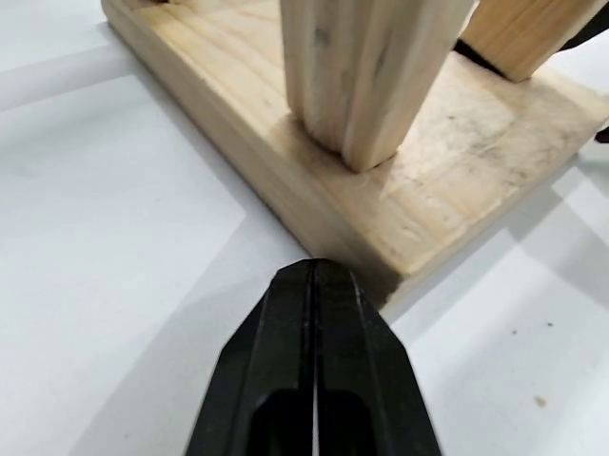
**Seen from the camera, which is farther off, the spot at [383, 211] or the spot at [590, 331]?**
spot at [590, 331]

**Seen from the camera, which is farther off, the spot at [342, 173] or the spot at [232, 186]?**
spot at [232, 186]

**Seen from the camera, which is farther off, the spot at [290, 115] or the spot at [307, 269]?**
spot at [290, 115]

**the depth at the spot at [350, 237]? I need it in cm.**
8.4

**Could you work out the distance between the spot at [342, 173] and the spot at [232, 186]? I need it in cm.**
5.6

